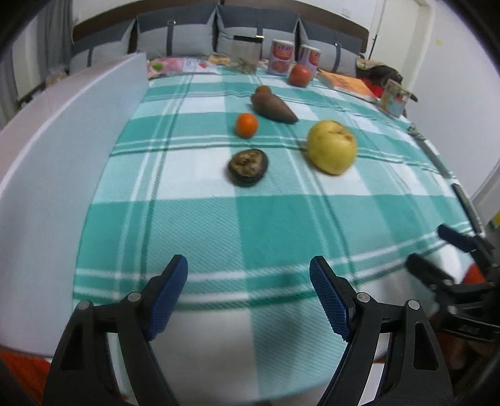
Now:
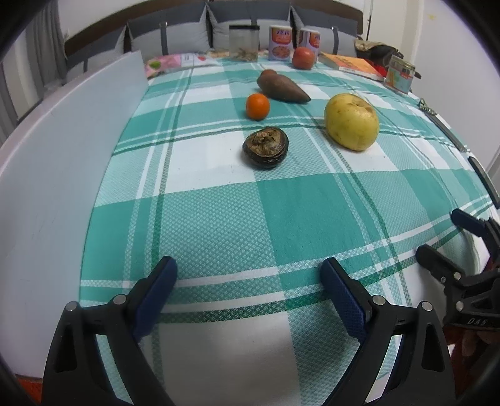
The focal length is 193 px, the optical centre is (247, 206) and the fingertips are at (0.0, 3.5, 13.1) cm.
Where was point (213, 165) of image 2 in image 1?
[200, 178]
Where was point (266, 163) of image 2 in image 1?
[245, 181]
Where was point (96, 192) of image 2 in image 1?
[94, 190]
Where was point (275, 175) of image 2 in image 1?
[253, 191]
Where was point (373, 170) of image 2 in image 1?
[345, 193]
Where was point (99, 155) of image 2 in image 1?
[98, 154]
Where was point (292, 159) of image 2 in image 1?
[270, 178]
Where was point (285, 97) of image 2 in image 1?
[274, 116]
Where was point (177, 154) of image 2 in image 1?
[169, 163]
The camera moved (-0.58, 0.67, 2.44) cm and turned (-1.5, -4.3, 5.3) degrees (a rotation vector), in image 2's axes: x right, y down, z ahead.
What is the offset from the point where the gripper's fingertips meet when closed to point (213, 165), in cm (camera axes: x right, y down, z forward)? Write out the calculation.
Same point in image 1: (200, 178)
Lens distortion: small
Without the rotation = (200, 178) rotated by (1.5, 4.3, -5.3) degrees = (212, 177)
Shift in y = 177 − 165 = 12 px
Pixels from centre = 177 − 206 = -29 px
Depth = (focal length × move down − pixels from centre × move ahead) / shift = (193 × 0.67 − (-29) × 2.44) / 12 = (129.31 − (-70.76)) / 12 = 200.07 / 12 = 16.7 cm
Right of the camera = (x − centre x) × depth / focal length = (213 − 247) × 16.7 / 193 = -2.9 cm
Down from the camera = (y − centre y) × depth / focal length = (165 − 206) × 16.7 / 193 = -3.5 cm
From the fingertips = (right, down, depth) − fingertips = (-2.9, -3.5, 16.7) − (0.0, 3.5, 13.1) = (-2.9, -7.0, 3.6) cm
Would the fingertips close on that exact spot? no
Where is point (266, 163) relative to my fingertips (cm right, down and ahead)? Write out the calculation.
Same point in image 1: (245, 181)
Lens distortion: too large to triangulate
Depth by eye ≈ 15.5 cm
Right of the camera = (x − centre x) × depth / focal length = (266 − 247) × 15.5 / 193 = 1.5 cm
Down from the camera = (y − centre y) × depth / focal length = (163 − 206) × 15.5 / 193 = -3.5 cm
From the fingertips = (right, down, depth) − fingertips = (1.5, -3.5, 15.5) − (0.0, 3.5, 13.1) = (1.5, -7.0, 2.4) cm
Would the fingertips close on that exact spot? no
